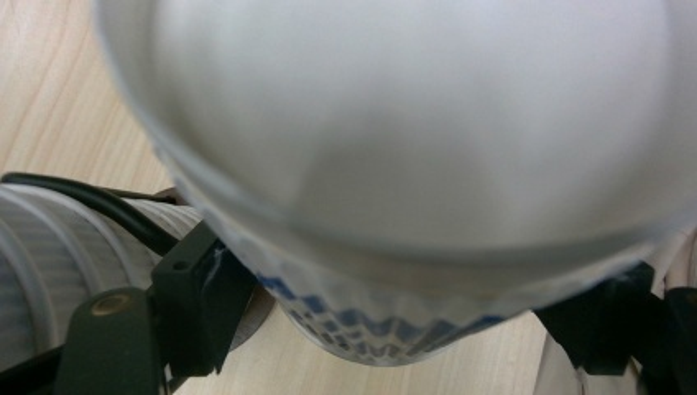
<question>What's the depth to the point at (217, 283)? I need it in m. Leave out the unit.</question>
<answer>0.075</answer>
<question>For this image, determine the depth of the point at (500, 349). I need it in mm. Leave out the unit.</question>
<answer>233</answer>
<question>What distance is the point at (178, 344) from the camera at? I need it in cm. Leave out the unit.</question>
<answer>7.0</answer>
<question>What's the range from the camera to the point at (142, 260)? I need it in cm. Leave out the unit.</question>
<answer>9.9</answer>
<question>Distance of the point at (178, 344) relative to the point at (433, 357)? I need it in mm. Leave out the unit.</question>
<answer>200</answer>
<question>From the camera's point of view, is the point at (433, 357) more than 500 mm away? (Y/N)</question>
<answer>N</answer>
